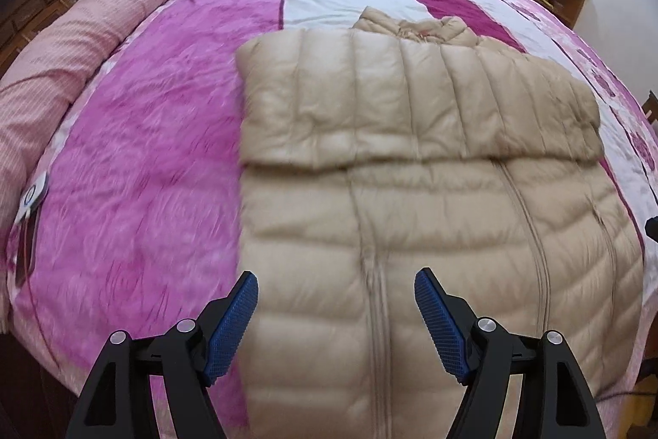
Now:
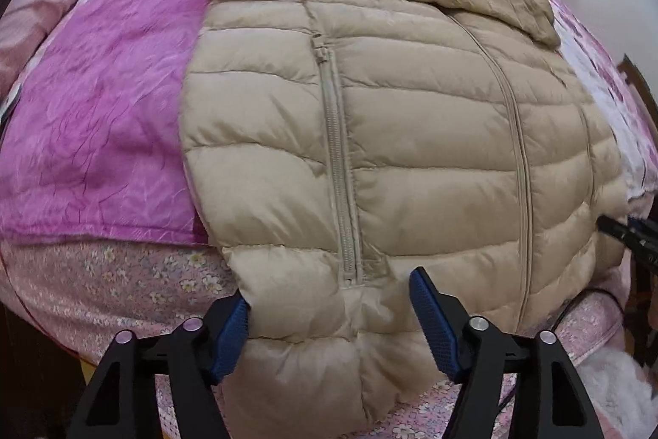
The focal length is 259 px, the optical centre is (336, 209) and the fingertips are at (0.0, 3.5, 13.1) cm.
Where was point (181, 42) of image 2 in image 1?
[218, 225]
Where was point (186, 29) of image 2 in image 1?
[220, 198]
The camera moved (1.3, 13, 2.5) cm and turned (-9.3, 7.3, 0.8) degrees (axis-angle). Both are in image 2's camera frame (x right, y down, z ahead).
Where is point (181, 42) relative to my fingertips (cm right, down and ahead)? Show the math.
Same point in image 1: (218, 225)
Lens distortion: too large to triangulate
Depth by eye ≈ 14.1 cm
Right of the camera ≈ -11.9 cm
Down from the camera ≈ -12.8 cm
Offset = (right, down, depth) - fingertips = (-11.9, -12.8, 14.1) - (0.0, 3.5, 13.1) = (-11.9, -16.3, 1.0) cm
Between the fingers? no
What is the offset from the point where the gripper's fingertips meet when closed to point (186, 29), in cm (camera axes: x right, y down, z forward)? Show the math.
Same point in image 1: (220, 198)
Lens distortion: too large to triangulate
Depth by eye ≈ 15.1 cm
Right of the camera ≈ -12.7 cm
Down from the camera ≈ -15.2 cm
Offset = (right, down, depth) - fingertips = (-12.7, -15.2, 15.1) - (0.0, 3.5, 13.1) = (-12.7, -18.7, 2.0) cm
Between the fingers? no
